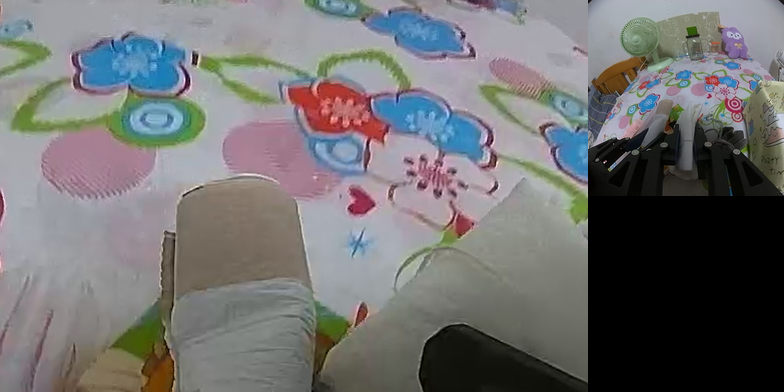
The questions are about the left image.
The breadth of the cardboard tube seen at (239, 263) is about 2.9cm.
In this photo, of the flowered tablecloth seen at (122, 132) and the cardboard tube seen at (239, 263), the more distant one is the flowered tablecloth.
